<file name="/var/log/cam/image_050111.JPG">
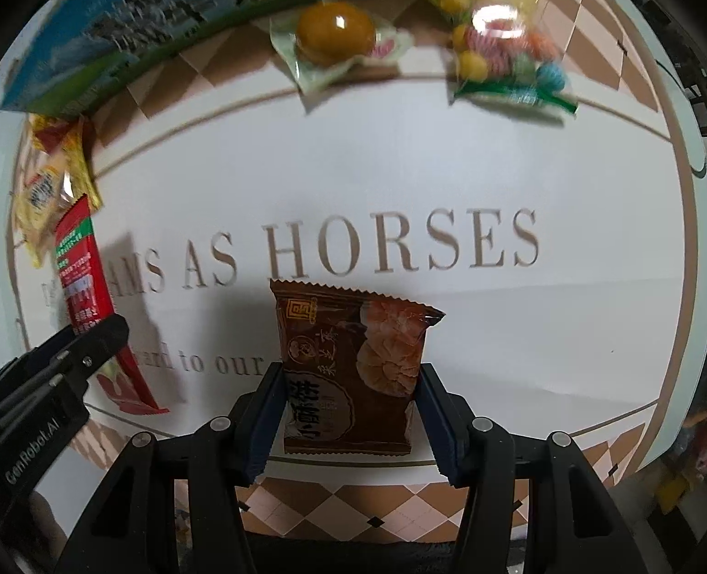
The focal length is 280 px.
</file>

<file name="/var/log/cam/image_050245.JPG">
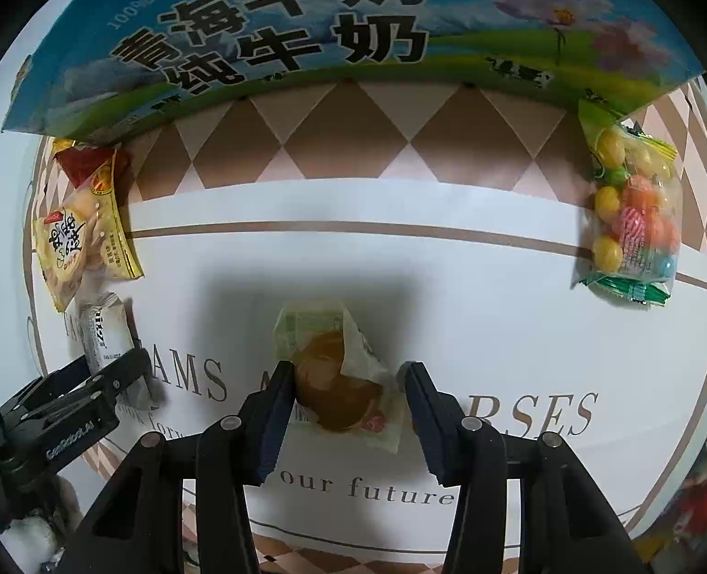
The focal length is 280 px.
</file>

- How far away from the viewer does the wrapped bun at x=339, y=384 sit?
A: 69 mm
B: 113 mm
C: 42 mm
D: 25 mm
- B
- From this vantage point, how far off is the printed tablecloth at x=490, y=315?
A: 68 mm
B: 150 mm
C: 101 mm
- B
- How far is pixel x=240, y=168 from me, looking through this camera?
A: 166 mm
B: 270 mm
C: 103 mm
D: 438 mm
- A
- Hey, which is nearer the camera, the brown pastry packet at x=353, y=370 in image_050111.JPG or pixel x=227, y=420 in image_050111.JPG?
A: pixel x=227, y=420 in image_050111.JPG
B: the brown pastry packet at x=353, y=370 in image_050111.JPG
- A
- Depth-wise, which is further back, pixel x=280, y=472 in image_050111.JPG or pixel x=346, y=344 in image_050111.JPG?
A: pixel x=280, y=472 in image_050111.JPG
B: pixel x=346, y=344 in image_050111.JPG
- A
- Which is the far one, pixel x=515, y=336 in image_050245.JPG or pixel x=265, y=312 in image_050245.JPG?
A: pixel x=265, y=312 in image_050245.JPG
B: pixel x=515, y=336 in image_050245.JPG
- A
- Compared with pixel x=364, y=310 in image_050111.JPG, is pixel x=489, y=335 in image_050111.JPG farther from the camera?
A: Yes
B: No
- A
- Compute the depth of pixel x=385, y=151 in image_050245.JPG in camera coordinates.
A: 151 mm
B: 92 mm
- A
